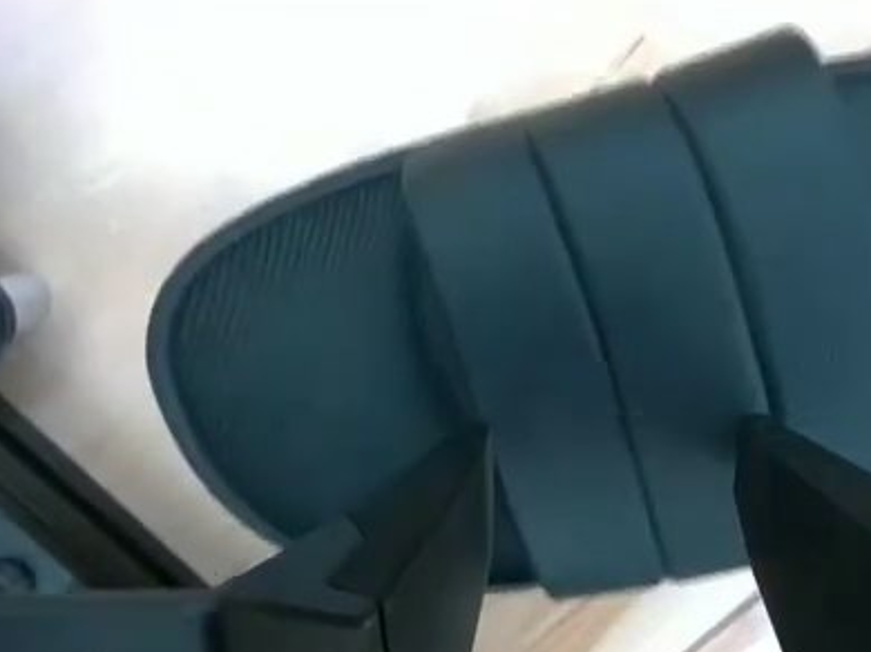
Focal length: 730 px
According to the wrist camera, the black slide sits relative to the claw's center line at 30 mm up.
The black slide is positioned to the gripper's right.
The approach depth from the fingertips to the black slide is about 5 mm.
